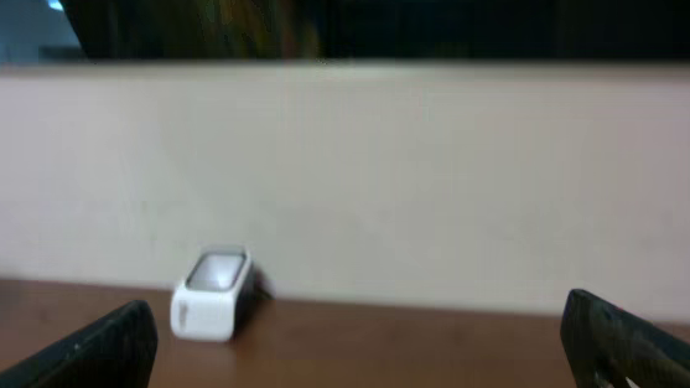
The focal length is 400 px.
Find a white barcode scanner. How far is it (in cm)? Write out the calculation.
Location: (213, 298)
Edges: (185, 337), (247, 252)
Apparent span = sqrt((247 - 185)^2 + (337 - 252)^2) = 105 px
Actual span ≈ 15.0 cm
Distance from the camera = focal length * actual span / apparent span = 400 * 15.0 / 105 = 57.1 cm
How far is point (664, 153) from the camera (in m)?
0.553
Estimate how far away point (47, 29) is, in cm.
72.4
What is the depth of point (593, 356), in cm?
8.4
